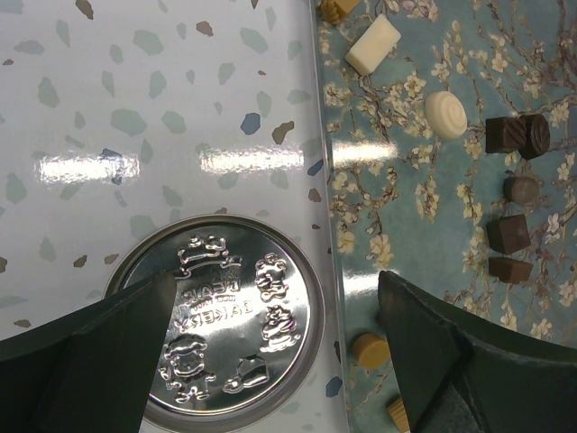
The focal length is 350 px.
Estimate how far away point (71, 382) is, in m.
0.078
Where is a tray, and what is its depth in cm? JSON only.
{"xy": [416, 198], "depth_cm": 26.3}
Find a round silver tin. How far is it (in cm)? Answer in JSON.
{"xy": [245, 331], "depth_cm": 23.3}
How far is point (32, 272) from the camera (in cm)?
19.8
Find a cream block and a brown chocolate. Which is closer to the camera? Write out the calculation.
Cream block: at (375, 44), depth ≈ 23.3 cm
Brown chocolate: at (508, 232), depth ≈ 26.7 cm
Depths: 23.3 < 26.7
Closer: cream block
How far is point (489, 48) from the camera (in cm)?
27.8
